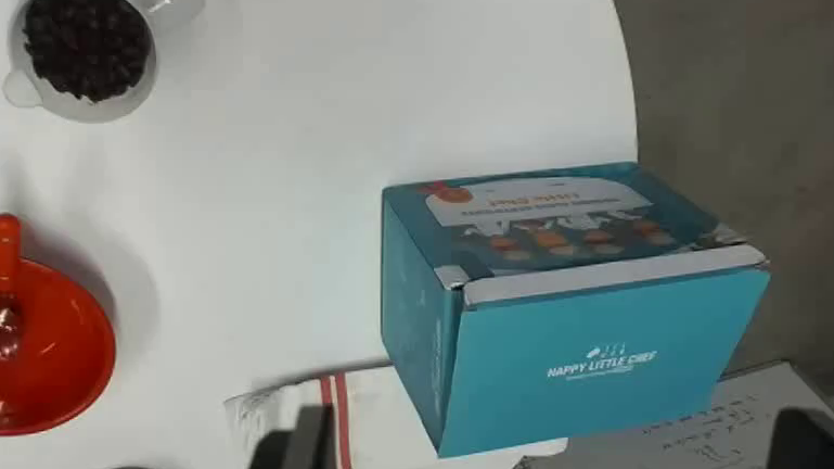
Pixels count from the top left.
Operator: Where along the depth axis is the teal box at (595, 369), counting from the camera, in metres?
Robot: ~0.571 metres
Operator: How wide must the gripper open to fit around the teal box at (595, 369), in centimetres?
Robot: ~30.0 centimetres
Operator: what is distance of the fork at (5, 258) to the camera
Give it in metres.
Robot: ~0.519 metres
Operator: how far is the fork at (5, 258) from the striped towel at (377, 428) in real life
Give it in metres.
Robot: ~0.382 metres
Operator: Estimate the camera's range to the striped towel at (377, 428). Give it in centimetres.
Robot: ~78.6 centimetres
